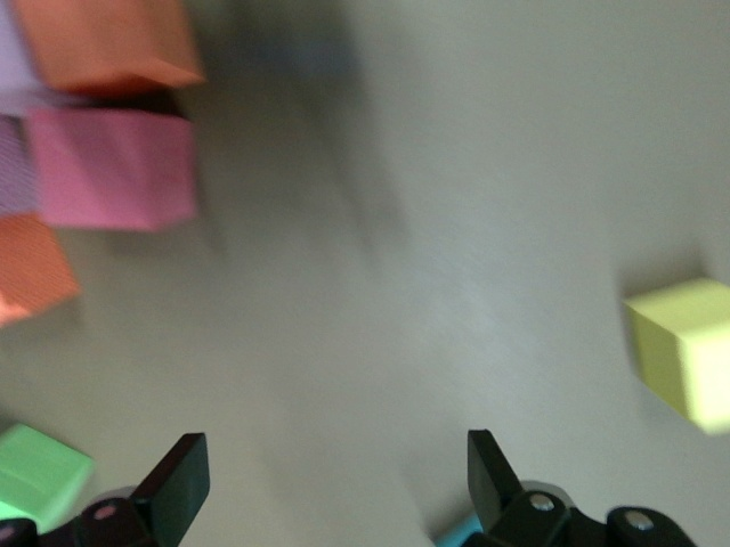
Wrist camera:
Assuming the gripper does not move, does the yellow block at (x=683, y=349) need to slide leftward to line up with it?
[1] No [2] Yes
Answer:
2
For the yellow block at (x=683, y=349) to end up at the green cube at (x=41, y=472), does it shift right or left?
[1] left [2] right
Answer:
1
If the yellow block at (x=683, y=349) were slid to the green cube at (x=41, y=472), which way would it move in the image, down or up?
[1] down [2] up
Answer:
1
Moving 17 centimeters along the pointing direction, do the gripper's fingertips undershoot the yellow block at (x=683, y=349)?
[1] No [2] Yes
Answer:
1
